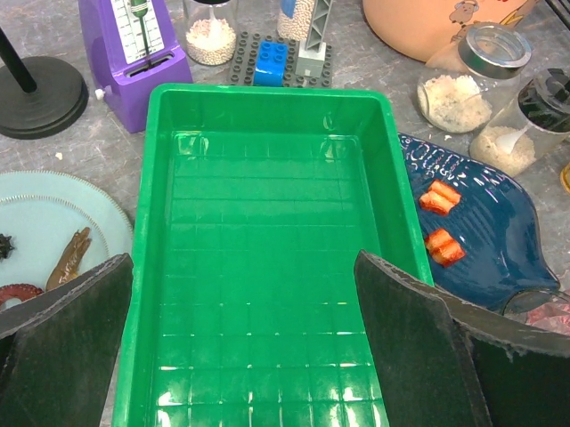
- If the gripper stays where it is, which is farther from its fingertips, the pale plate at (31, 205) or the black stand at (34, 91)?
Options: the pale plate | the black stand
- the black stand
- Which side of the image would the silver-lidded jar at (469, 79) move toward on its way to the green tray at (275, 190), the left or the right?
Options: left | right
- left
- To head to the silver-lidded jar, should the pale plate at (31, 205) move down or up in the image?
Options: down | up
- up
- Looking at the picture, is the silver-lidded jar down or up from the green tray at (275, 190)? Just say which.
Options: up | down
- up
